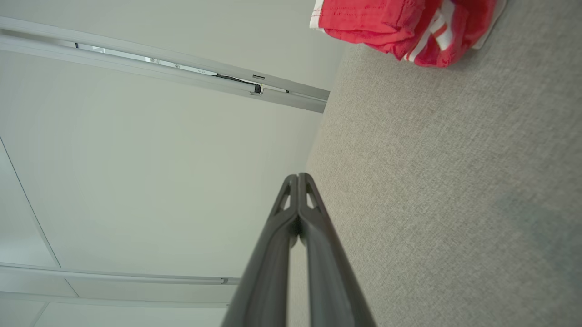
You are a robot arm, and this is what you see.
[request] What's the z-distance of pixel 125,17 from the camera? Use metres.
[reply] 0.540 metres
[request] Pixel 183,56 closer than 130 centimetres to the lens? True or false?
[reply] true
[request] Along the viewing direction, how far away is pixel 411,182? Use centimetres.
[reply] 18.1 centimetres
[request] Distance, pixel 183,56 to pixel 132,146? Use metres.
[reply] 0.334 metres
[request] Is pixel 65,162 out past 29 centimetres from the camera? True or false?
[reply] true
